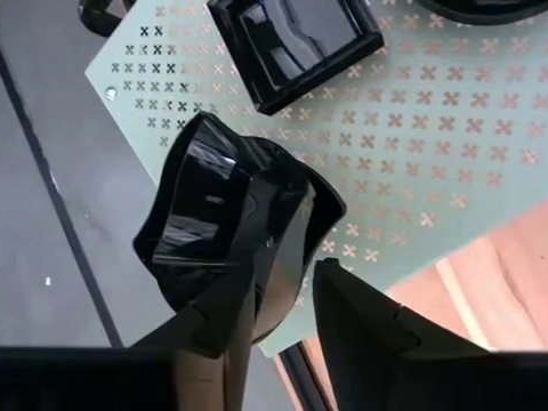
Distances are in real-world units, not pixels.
Point [420, 336] and point [242, 178] are 4.3in apart.
Point [74, 93] and the wavy-rimmed black plate at pixel [226, 211] are 69.8in apart.
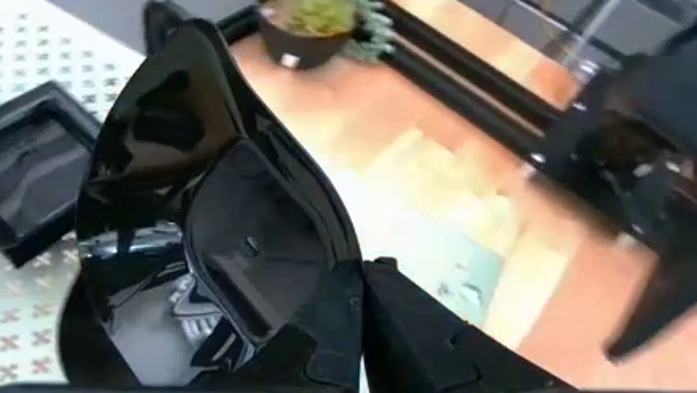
Point [397, 61] and point [433, 35] are 2.4in apart.
Point [521, 217] and point [331, 115] are 7.9in apart.
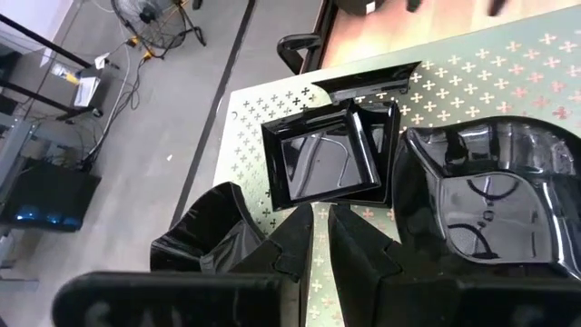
The square plate at pixel [322, 163] and the wavy-rimmed plate at pixel [490, 192] are 3.7in apart.
Point [46, 284] and point [132, 278] are 119.3in apart.
